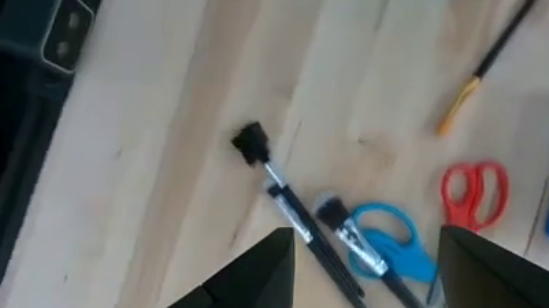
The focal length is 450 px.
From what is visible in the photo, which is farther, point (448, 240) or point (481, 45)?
point (481, 45)

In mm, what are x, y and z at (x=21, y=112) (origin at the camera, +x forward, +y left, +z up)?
(315, 162, 26)

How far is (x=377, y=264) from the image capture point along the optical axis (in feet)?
1.029

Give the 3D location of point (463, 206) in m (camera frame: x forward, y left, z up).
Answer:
(0.329, -0.145, -0.040)

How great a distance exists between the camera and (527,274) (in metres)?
0.075

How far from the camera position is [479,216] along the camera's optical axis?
337 mm

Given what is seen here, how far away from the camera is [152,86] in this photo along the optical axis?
0.322 meters

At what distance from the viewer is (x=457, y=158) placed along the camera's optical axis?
338 millimetres

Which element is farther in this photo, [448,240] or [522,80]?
[522,80]

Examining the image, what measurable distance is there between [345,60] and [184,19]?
4.59 inches

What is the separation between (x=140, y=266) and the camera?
1.049 ft

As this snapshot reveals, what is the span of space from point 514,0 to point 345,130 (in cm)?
17.6

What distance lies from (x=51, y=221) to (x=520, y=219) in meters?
0.348

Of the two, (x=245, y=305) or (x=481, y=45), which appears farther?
(x=481, y=45)

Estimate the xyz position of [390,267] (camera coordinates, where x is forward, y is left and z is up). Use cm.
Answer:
(31.5, -8.4, -8.3)

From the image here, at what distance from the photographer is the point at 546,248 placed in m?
0.344

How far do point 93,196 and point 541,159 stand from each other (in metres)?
0.341

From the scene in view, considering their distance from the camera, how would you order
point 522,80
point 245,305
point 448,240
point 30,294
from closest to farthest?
1. point 245,305
2. point 448,240
3. point 30,294
4. point 522,80

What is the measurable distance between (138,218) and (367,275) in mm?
168

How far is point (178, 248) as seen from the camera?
322 millimetres

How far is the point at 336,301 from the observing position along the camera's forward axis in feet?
1.082

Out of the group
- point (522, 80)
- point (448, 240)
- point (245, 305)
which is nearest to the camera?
point (245, 305)

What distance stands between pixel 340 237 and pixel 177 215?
11.5 centimetres
